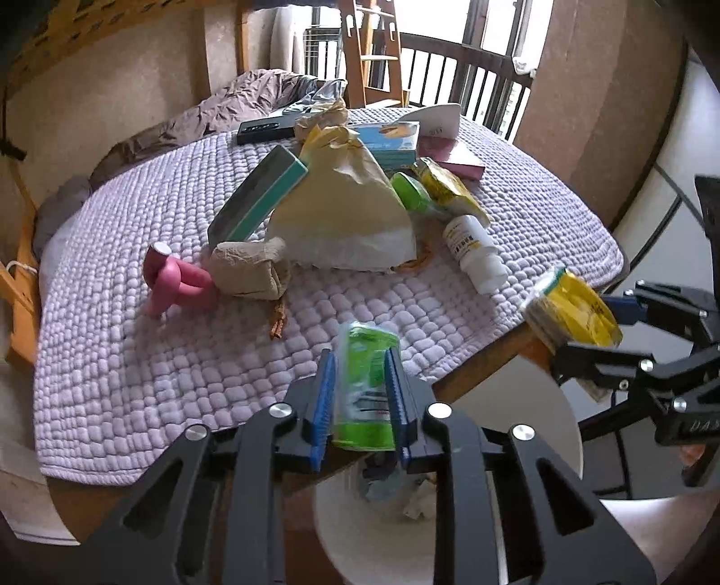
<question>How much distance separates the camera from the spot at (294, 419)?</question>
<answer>Somewhere near 0.075 m.</answer>
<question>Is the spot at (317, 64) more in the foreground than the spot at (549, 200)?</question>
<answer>no</answer>
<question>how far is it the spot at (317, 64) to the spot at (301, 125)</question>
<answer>Close to 2.605 m.</answer>
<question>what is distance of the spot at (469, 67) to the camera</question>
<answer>Depth: 1.331 m.</answer>
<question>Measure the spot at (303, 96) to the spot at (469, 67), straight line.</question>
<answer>My estimate is 1.183 m.</answer>
